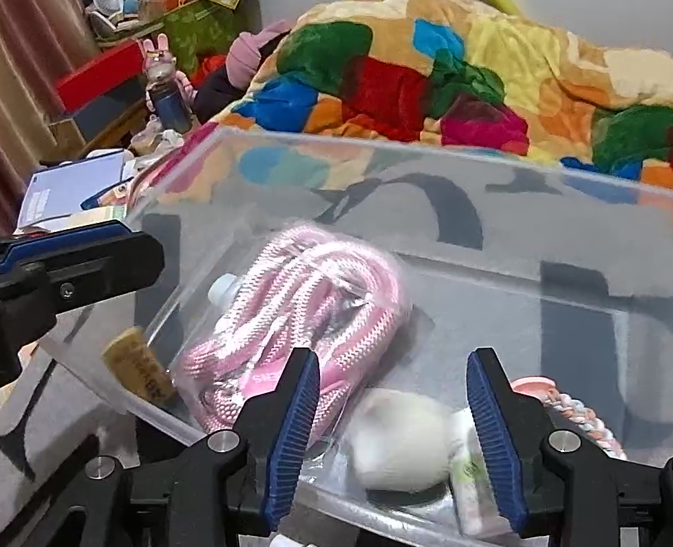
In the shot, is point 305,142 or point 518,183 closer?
point 518,183

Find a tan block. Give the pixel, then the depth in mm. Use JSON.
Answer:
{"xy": [140, 367], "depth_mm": 194}

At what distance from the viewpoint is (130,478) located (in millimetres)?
71

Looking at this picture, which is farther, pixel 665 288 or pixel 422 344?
pixel 422 344

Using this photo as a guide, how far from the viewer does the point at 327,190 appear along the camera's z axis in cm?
23.2

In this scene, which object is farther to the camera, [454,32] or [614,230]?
[454,32]

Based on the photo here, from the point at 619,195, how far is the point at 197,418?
8.53 inches

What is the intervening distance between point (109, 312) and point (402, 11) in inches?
26.93

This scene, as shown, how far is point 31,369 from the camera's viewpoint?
23.8 cm

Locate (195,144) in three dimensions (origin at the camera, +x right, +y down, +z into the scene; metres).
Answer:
(-0.218, -0.191, 0.600)

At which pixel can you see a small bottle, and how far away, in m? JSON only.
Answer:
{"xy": [471, 495], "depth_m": 0.127}

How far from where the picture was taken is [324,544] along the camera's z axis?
149 mm

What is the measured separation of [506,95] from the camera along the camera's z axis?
62.3 centimetres

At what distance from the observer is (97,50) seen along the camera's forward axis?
145.4cm

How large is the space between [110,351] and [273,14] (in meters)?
1.84

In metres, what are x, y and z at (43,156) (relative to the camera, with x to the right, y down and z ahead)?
(-1.193, -0.444, 1.365)

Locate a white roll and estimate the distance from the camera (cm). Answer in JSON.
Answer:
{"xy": [402, 450], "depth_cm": 14.1}

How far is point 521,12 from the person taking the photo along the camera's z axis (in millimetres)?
1225

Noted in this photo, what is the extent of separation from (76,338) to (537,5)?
163.6 centimetres

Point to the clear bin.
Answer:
[639,226]

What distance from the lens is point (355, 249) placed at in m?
0.20
